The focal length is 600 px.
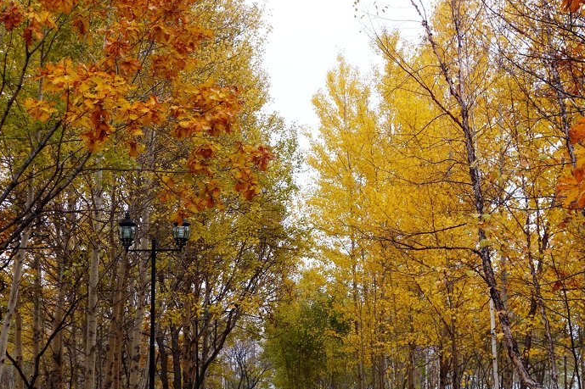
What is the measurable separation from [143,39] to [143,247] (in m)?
10.2

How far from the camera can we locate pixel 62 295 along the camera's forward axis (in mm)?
14867

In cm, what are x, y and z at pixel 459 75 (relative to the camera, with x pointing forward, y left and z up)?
(879, -247, 177)

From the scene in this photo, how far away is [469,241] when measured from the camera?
475 inches

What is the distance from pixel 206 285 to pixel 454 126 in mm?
13436

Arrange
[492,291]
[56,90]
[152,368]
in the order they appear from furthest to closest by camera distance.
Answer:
[152,368]
[492,291]
[56,90]

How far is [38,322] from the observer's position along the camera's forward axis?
1666 centimetres

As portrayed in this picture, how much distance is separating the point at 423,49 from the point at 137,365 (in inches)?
406

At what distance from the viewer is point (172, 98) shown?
230 inches

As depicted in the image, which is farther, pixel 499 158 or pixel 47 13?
pixel 499 158

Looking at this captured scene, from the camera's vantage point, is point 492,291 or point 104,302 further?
point 104,302

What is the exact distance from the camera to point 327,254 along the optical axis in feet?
65.7

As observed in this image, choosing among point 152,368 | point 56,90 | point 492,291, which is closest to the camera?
point 56,90

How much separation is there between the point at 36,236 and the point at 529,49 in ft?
29.1

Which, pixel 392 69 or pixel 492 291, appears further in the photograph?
pixel 392 69

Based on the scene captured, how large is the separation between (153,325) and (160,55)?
6.98 m

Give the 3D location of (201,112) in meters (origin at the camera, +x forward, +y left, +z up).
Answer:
(5.55, 0.85, 0.77)

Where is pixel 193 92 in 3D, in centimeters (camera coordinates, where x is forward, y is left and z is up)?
(540, 91, 93)

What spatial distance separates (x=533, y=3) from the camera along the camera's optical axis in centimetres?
836

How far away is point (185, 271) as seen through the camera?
20168 millimetres

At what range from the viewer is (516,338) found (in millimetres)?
15423

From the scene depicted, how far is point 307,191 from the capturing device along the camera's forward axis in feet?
68.0

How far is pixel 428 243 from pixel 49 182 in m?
8.49
